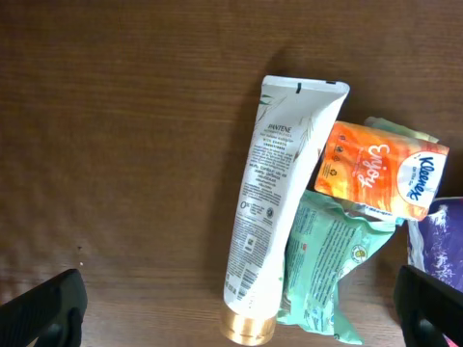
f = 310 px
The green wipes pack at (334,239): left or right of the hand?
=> right
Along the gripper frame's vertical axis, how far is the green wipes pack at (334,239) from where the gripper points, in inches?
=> 2.8 in down
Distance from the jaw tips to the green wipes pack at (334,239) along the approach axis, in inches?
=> about 4.5 in
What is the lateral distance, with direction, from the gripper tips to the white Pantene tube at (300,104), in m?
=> 0.043 m to the right
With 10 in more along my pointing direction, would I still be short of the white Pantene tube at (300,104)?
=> no
